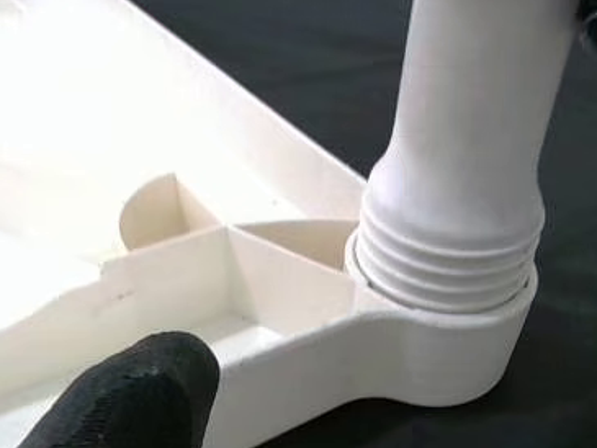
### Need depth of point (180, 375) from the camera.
8.8 centimeters

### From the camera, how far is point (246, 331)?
21.0 centimeters

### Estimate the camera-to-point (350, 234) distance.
20.3 centimeters

